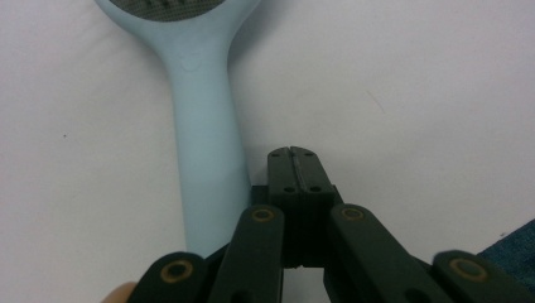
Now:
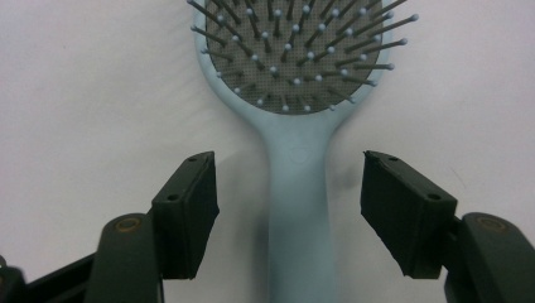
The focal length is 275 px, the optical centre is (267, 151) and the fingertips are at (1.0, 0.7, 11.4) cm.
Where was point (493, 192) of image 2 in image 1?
[415, 116]
